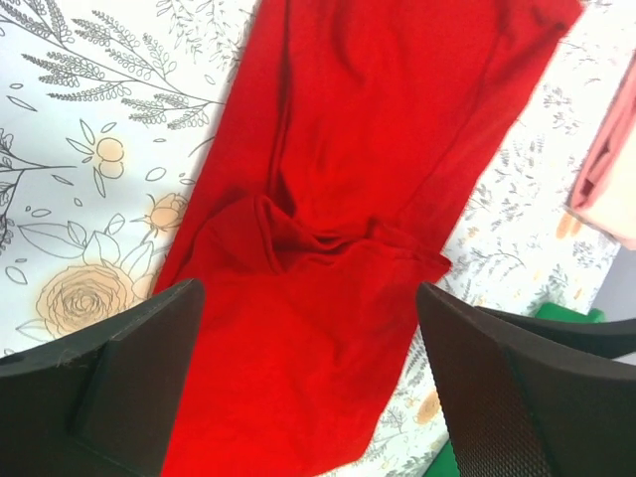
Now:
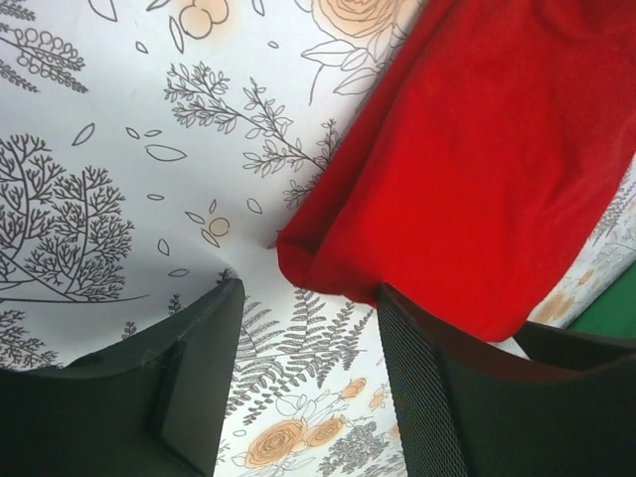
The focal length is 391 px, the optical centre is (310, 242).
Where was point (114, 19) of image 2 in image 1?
out of view
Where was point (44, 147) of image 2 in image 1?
out of view
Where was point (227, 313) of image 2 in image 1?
on the gripper
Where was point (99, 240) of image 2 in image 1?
out of view
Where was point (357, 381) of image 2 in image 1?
out of view
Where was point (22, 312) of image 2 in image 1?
out of view
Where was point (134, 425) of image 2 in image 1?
on the gripper
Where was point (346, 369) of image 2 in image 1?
out of view
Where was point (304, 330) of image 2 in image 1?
out of view
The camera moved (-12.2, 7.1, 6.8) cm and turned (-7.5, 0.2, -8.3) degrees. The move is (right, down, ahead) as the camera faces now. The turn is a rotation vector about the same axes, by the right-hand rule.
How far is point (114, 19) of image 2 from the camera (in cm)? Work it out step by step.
In image 1: out of view, so can't triangulate
Depth by eye: about 9.0 cm
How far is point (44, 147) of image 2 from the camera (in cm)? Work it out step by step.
In image 1: out of view, so can't triangulate
Depth by eye: about 9.6 cm
